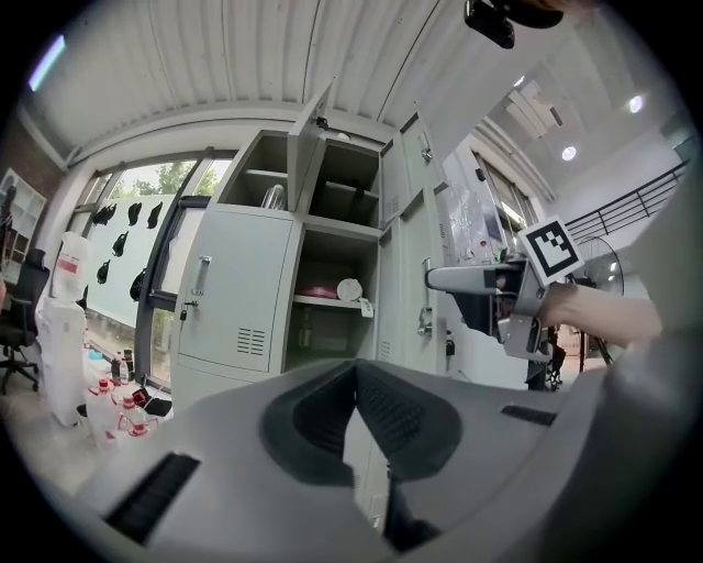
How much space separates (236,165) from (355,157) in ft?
1.618

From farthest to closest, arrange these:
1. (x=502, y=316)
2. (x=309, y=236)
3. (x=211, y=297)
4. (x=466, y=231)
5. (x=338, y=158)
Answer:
1. (x=466, y=231)
2. (x=338, y=158)
3. (x=309, y=236)
4. (x=211, y=297)
5. (x=502, y=316)

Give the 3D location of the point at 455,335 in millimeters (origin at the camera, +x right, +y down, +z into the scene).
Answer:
(361, 191, 512)

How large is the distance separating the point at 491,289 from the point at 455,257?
1.732 ft

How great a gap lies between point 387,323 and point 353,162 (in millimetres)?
711

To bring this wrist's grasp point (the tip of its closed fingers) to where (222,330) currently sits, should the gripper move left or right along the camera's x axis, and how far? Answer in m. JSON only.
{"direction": "left", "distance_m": 0.332}

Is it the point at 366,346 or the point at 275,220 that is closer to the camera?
the point at 275,220

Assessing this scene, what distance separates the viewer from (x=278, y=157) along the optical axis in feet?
2.090

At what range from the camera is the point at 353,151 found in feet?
2.039

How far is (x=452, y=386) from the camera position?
0.202ft

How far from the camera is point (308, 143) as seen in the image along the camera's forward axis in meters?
0.345

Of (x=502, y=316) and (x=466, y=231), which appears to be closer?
(x=502, y=316)

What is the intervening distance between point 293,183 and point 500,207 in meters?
3.651

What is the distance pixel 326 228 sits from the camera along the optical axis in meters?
0.479

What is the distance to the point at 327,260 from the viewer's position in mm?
765

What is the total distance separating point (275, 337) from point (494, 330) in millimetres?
443

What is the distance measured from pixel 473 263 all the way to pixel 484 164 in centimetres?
425.4

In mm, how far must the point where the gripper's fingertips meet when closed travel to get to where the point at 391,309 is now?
315

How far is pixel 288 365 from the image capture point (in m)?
0.436

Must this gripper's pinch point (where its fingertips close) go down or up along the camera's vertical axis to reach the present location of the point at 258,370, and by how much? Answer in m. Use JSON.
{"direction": "down", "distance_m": 0.164}

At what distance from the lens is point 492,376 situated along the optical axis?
0.457 meters

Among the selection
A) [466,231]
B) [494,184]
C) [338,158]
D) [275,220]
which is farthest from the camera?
[494,184]

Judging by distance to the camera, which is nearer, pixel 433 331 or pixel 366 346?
pixel 433 331

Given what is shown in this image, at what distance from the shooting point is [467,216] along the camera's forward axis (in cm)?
78.5

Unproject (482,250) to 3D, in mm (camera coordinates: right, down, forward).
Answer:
(652, -157, 697)

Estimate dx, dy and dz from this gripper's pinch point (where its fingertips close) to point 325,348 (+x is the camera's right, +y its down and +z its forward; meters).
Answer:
(-0.134, 0.264, 0.643)

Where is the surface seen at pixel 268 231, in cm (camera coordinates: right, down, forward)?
(-23.6, -14.1, 42.8)
